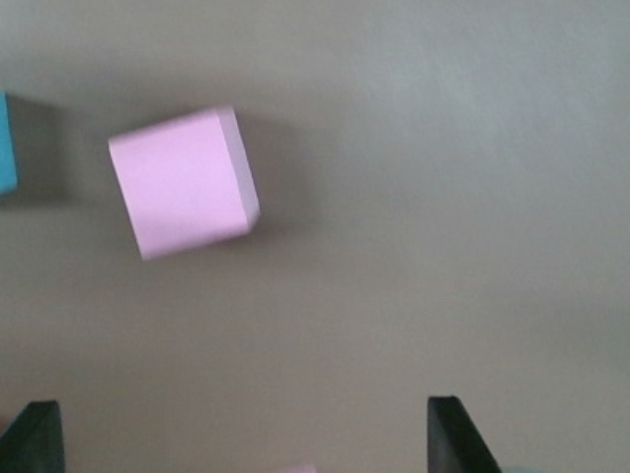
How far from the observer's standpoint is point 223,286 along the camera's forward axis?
1.273ft

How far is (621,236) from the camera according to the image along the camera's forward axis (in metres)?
0.378

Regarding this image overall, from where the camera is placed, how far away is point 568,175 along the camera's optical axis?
1.215ft

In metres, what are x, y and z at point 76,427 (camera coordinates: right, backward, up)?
(-0.157, -0.410, -0.124)

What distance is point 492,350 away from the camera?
395 millimetres

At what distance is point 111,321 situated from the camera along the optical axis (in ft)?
1.291

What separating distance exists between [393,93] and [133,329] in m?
0.218

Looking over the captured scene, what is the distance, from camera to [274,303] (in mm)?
390

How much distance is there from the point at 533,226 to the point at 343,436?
0.177 m

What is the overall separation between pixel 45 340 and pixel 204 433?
118 mm

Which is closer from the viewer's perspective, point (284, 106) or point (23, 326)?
point (284, 106)

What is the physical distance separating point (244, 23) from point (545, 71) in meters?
0.177

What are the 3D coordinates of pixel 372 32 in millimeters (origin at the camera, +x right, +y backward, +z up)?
(33, -353, 118)

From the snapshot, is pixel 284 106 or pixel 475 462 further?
pixel 284 106

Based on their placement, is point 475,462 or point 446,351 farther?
point 446,351

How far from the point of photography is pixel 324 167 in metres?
0.371

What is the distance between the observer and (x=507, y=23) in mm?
351

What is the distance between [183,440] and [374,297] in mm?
156

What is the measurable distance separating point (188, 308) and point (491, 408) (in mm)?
200

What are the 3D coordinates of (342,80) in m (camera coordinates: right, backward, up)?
(0.016, -0.360, 0.092)

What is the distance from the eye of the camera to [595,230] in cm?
37.8

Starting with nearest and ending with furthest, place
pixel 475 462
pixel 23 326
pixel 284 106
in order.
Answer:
1. pixel 475 462
2. pixel 284 106
3. pixel 23 326

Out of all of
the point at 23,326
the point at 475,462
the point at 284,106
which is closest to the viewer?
the point at 475,462
